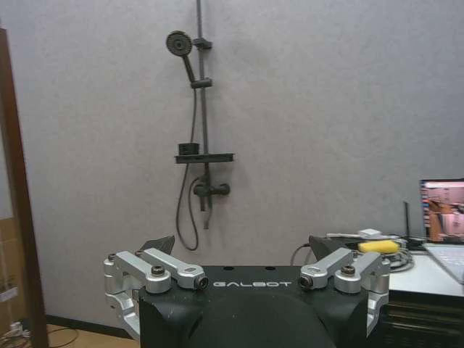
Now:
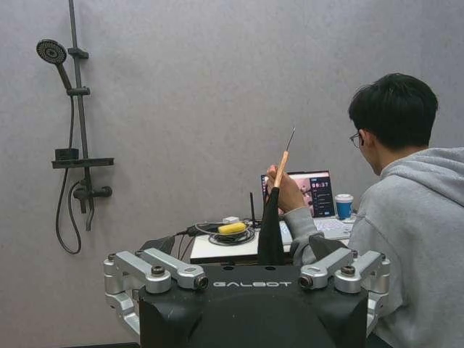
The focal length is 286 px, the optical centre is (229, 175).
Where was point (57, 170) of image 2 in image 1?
[179, 164]
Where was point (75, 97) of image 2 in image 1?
[197, 90]
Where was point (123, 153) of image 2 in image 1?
[244, 148]
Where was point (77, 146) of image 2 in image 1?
[198, 141]
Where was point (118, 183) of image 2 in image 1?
[237, 180]
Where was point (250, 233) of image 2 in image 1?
[406, 257]
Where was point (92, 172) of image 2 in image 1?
[211, 168]
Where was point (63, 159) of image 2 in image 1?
[185, 153]
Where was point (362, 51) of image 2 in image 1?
out of view
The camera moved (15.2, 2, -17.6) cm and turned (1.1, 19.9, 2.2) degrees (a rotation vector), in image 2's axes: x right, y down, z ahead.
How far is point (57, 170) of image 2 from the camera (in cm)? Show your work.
Same point in image 1: (179, 164)
Lens distortion: small
Corrected for the turn = (179, 164) rotated by (-1.1, -19.9, -2.2) degrees = (65, 173)
Shift in x = 65 - 57 = 8 px, too small to triangulate
Depth by eye ≈ 152.7 cm
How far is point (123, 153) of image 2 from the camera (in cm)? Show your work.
Same point in image 1: (244, 148)
Lens distortion: small
Corrected for the turn = (244, 148) rotated by (-1.1, -19.9, -2.2) degrees = (141, 154)
Shift in x = 141 - 123 = 18 px
Pixels from centre = 141 - 229 = -88 px
Depth = (focal length * move right - pixels from centre * move ahead) / shift = (286 * 15.2 - (-88) * (-17.6)) / 18 = (4347.2 - 1548.8) / 18 = 2798.4 / 18 = 155.5 cm
